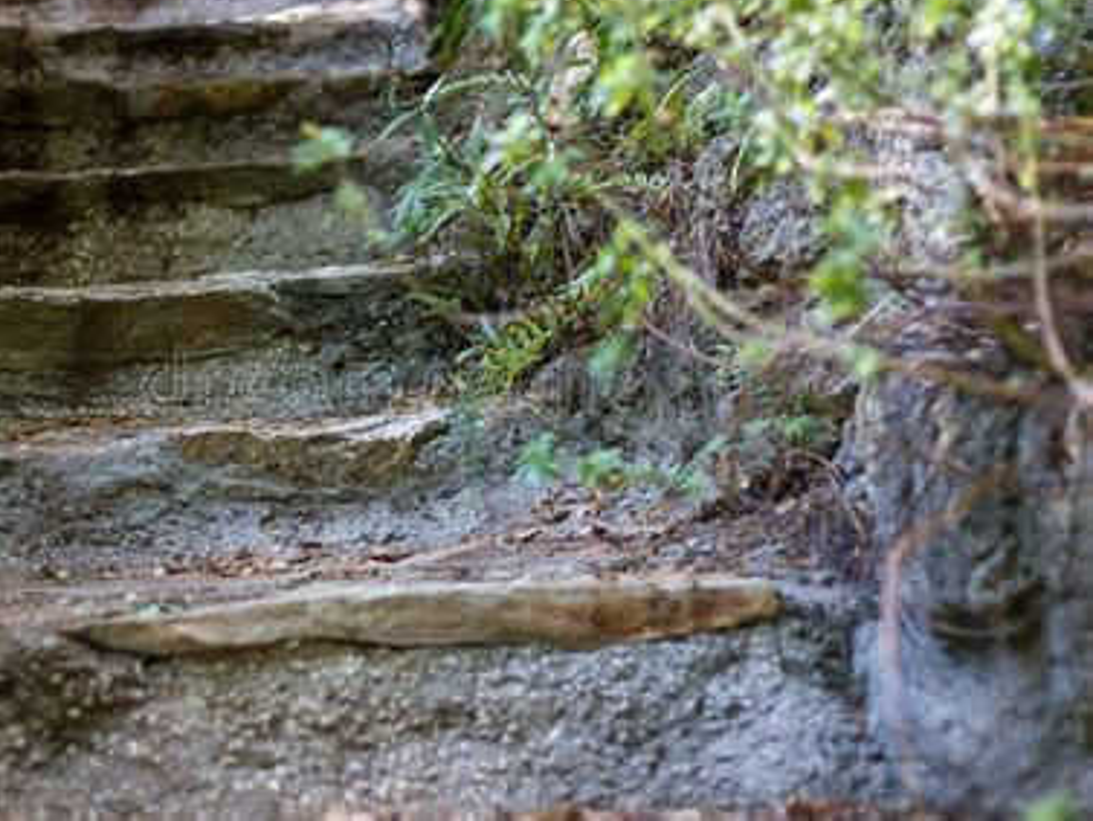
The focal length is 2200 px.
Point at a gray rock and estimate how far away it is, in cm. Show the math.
Position in the image: (456, 613)
Edges: (79, 630), (775, 601)
Size in the image = sqrt((775 - 79)^2 + (630 - 601)^2) = 697 px
Real size: about 73.3 cm
Depth = focal length * real size / size in the image = 2200 * 73.3 / 697 = 231.4 cm
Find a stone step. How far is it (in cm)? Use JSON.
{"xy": [73, 140], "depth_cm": 346.1}
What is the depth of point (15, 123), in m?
3.453
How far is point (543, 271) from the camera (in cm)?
288.2
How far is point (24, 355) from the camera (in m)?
2.935
